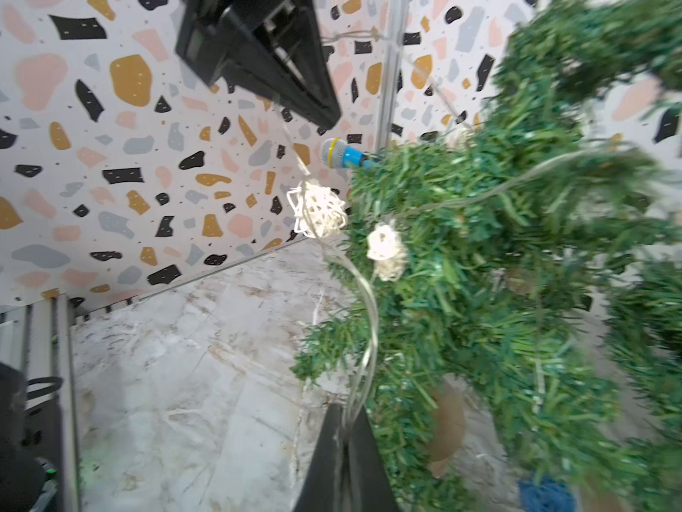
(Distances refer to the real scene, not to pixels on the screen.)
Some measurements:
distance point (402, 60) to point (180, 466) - 812 mm.
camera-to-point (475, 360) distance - 210 mm.
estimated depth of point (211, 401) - 363 mm.
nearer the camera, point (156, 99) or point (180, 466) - Point (180, 466).
